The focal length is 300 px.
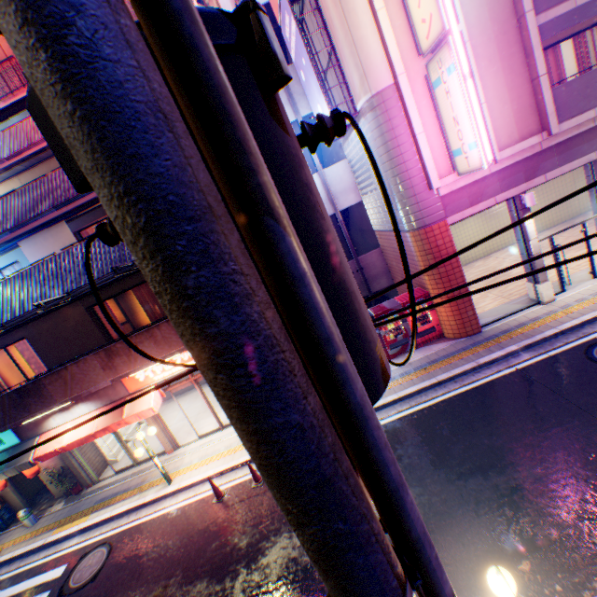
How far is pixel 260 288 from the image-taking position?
0.61 m

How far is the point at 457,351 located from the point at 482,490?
523cm

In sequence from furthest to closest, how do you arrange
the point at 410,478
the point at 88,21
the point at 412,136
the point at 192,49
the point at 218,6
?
the point at 218,6
the point at 412,136
the point at 410,478
the point at 192,49
the point at 88,21

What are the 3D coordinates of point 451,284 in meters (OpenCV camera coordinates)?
(5.55, -0.49, 10.79)

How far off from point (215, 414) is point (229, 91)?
44.1 feet

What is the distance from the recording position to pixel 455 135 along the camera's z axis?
8.82 metres

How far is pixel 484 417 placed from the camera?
801 cm

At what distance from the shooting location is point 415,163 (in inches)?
385

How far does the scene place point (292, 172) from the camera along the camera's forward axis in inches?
45.8

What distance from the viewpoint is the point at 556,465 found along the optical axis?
6219mm

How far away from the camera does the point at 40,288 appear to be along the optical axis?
392 inches

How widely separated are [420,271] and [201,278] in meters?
2.38

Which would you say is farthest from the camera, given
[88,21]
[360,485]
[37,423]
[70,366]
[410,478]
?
[37,423]

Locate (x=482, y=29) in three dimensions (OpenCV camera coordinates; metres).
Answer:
(5.54, -8.09, 8.97)

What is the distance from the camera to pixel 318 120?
1.36 m

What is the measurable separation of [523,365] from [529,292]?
3963 millimetres

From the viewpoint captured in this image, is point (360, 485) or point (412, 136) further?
point (412, 136)

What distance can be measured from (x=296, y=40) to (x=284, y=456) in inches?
545

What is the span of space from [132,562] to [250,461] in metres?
4.05

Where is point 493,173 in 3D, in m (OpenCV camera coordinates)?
(6.53, -4.19, 9.97)

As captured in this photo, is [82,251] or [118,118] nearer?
[118,118]

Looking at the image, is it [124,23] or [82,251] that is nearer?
[124,23]

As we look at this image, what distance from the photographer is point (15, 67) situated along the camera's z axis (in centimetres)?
1334
